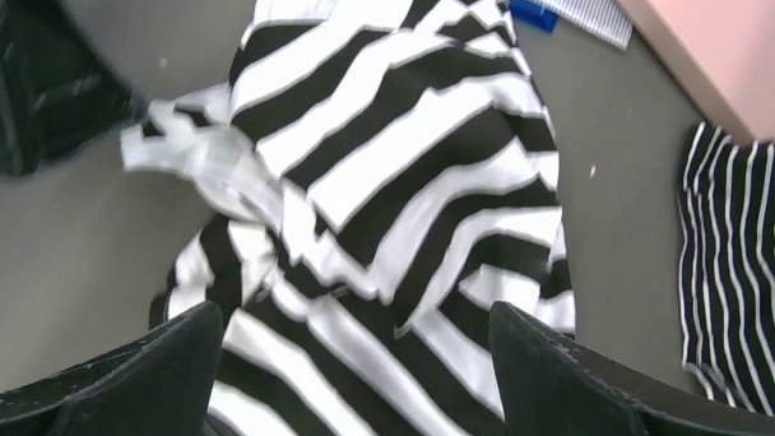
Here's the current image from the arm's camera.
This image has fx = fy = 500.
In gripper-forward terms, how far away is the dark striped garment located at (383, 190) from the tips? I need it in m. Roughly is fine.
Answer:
0.05 m
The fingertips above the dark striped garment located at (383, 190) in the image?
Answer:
no
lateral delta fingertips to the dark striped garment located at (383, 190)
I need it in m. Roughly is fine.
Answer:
right 0.01 m
